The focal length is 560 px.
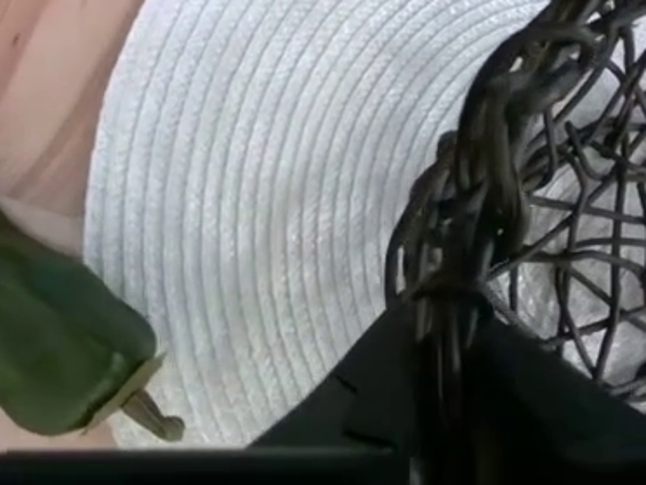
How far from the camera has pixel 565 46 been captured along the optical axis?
0.12 meters

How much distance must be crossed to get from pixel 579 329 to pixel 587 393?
5.94 inches

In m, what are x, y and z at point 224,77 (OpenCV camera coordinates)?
(-0.031, -0.052, 0.185)

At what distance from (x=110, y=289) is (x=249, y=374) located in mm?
48

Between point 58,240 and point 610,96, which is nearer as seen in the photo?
point 58,240

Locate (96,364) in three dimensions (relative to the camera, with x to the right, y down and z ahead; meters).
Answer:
(-0.059, 0.032, 0.158)

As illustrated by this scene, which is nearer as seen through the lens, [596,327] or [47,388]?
[47,388]

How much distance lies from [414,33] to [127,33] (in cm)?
9.4

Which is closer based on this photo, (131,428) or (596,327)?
(131,428)

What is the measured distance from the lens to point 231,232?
18.2 centimetres

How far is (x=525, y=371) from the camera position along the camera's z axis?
74mm

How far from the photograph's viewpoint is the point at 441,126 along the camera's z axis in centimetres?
20.0

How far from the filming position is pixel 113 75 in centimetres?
17.5

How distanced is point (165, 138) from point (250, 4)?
0.05 metres

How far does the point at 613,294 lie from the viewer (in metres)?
0.21

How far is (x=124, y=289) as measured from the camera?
0.17 meters

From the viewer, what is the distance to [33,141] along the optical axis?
0.17 meters

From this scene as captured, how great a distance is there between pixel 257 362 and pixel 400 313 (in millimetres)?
94

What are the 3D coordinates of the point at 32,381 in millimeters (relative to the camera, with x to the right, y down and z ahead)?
(-74, 36, 155)

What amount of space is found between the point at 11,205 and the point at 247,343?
0.252 feet

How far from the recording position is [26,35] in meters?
0.17
